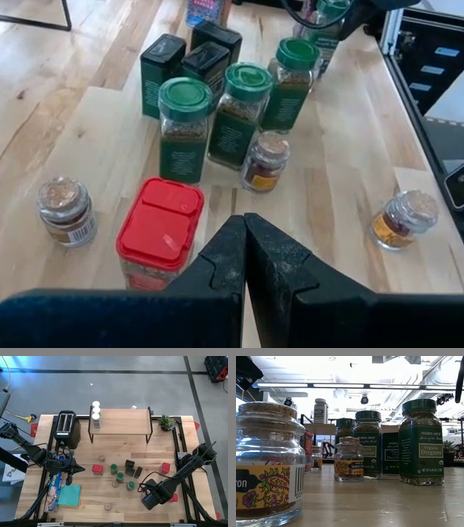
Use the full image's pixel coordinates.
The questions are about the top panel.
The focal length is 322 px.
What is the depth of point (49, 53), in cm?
45.3
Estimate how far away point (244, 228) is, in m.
0.091
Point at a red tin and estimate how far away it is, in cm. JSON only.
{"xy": [160, 229], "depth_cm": 21.6}
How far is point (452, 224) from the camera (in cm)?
35.4
